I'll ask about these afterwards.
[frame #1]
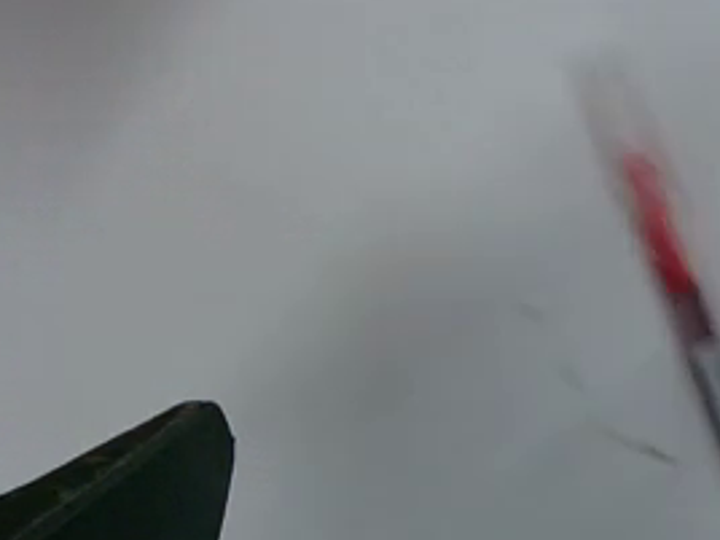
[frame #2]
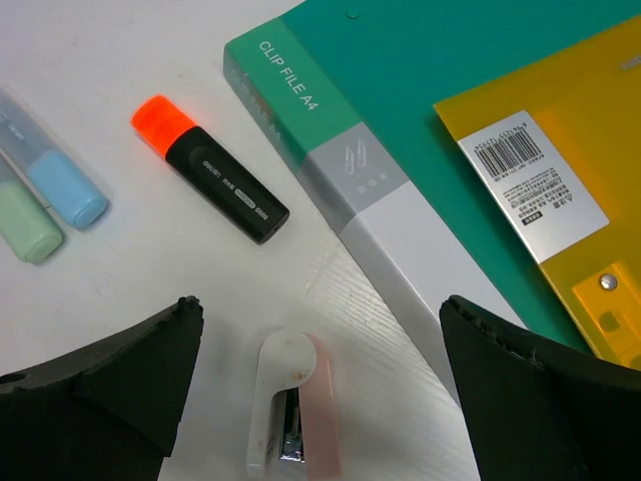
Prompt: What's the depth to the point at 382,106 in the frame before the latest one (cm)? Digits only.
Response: 28.6

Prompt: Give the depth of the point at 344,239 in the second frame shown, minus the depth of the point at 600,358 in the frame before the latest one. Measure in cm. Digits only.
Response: -7.7

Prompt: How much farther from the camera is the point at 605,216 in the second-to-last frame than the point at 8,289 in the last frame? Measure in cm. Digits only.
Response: 5.9

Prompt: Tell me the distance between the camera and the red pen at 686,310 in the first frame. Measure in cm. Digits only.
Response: 27.1

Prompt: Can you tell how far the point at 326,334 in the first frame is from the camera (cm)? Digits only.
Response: 31.4

